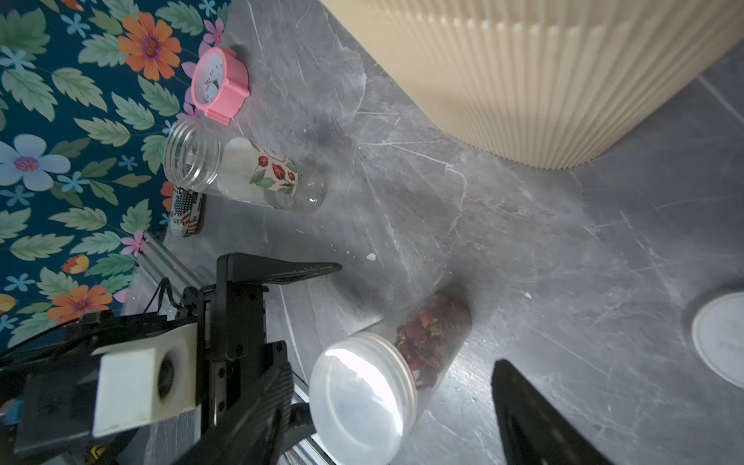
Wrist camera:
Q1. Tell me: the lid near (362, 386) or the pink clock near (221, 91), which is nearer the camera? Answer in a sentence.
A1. Between the lid near (362, 386) and the pink clock near (221, 91), the one that comes first in depth is the lid.

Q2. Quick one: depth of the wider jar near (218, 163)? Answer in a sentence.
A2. From where the picture was taken, the wider jar near (218, 163) is about 25.0 centimetres away.

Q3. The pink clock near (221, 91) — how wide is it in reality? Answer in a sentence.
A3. The pink clock near (221, 91) has a width of 11.2 centimetres.

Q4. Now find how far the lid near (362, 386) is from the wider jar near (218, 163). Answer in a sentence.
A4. Between the wider jar near (218, 163) and the lid near (362, 386), the distance is 23.2 centimetres.

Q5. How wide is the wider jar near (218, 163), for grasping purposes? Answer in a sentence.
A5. The real width of the wider jar near (218, 163) is roughly 6.1 centimetres.

